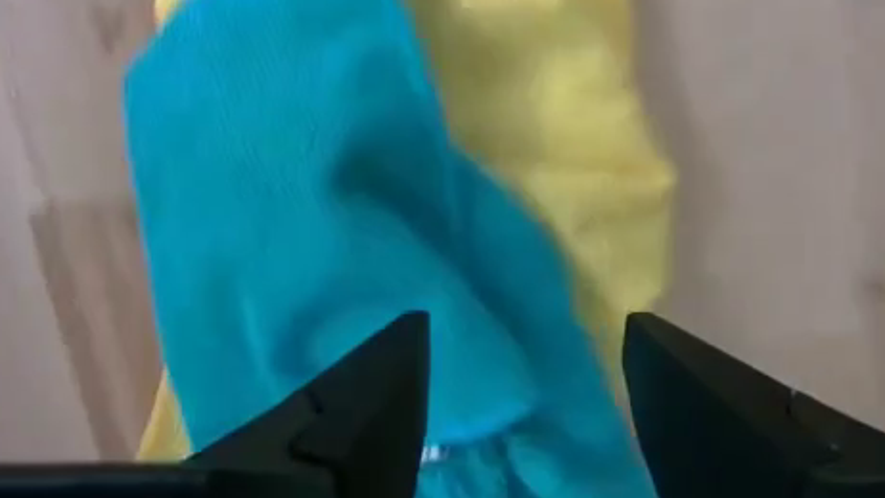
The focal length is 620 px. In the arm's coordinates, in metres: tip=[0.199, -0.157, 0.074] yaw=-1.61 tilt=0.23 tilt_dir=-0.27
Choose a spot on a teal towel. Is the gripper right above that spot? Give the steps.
Teal towel: at (305, 173)
Spot straight below the gripper: (509, 281)
Offset right in the picture ~ -0.051 m
Offset up in the picture ~ 0.029 m
Picture right, in the arm's axes = (cos(yaw), sin(yaw)) = (cos(-1.61), sin(-1.61)) = (-0.039, -0.999)
Picture up, in the arm's axes = (-sin(yaw), cos(yaw)) = (0.999, -0.039)
Move = offset right * picture right + offset up * picture up = -0.051 * (-0.039, -0.999) + 0.029 * (0.999, -0.039) = (0.031, 0.050) m
Goal = tip + move = (0.199, -0.157) + (0.031, 0.050) = (0.230, -0.107) m
Distance to move = sqrt(0.031**2 + 0.050**2) = 0.059 m
Lined up (within 0.02 m)? 0.059 >= 0.02, so no
